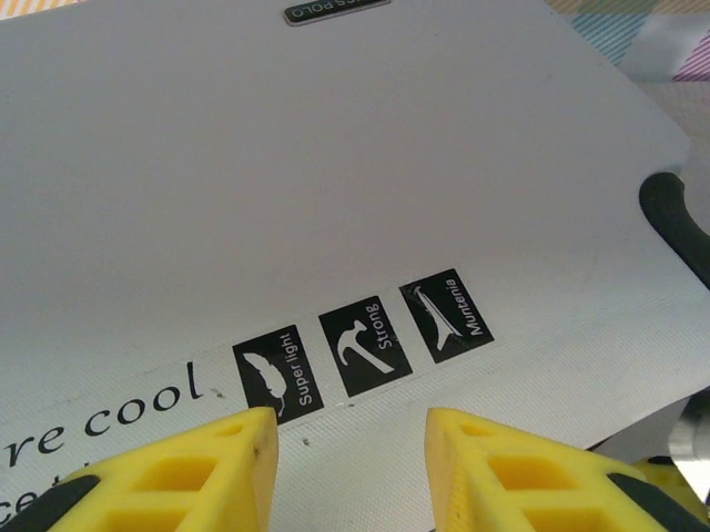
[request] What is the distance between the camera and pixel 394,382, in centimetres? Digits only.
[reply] 13.4
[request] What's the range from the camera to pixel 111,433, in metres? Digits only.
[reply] 0.124
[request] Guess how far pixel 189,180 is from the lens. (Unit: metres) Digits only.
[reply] 0.170
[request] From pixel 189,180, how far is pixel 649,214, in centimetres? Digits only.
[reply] 17.7
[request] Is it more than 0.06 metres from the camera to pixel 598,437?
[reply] Yes.
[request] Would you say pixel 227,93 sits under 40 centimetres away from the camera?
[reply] Yes.
